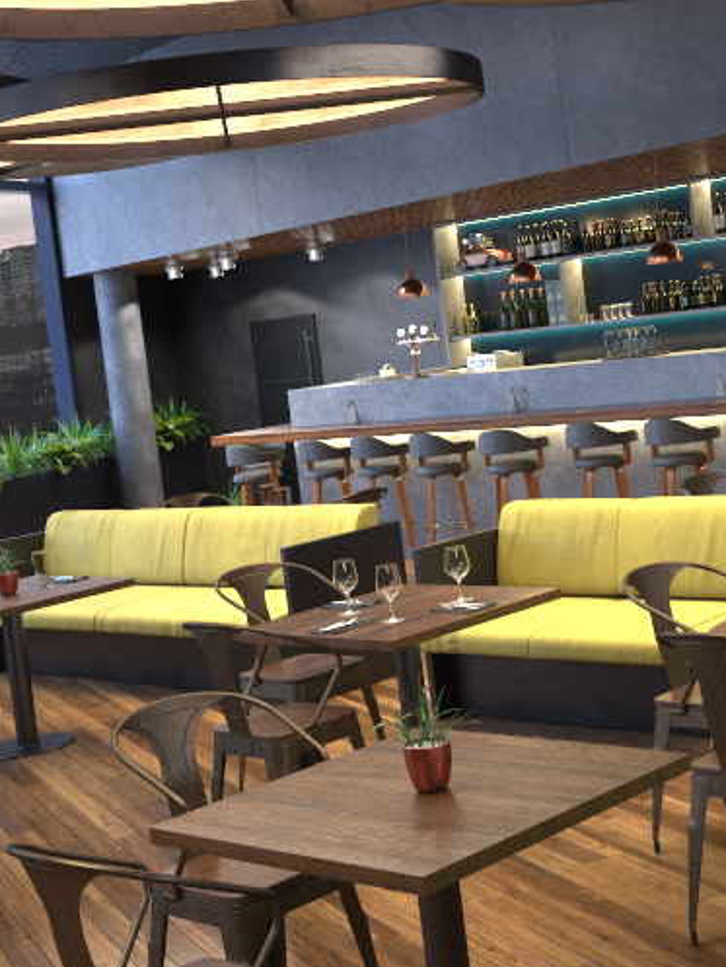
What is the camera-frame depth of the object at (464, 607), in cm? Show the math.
Edges: (433, 608), (493, 607)
Physical span parallel to the image plane ≈ 22.1 cm
Span in pixels = √((493 − 433)² + (608 − 607)²) = 60 px
Focal length ≈ 1730 px
Depth = focal length × physical span / span in pixels = 1730 × 22.1 / 60 = 637.2 cm
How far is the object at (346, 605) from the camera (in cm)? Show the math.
Edges: (319, 608), (381, 602)
Physical span parallel to the image plane ≈ 24.8 cm
Span in pixels = √((381 − 319)² + (608 − 602)²) = 62 px
Depth = focal length × physical span / span in pixels = 1730 × 24.8 / 62 = 692.0 cm
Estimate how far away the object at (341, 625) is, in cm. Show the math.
Edges: (316, 632), (372, 618)
Physical span parallel to the image plane ≈ 21.2 cm
Span in pixels = √((372 − 316)² + (632 − 618)²) = 58 px
Depth = focal length × physical span / span in pixels = 1730 × 21.2 / 58 = 632.3 cm
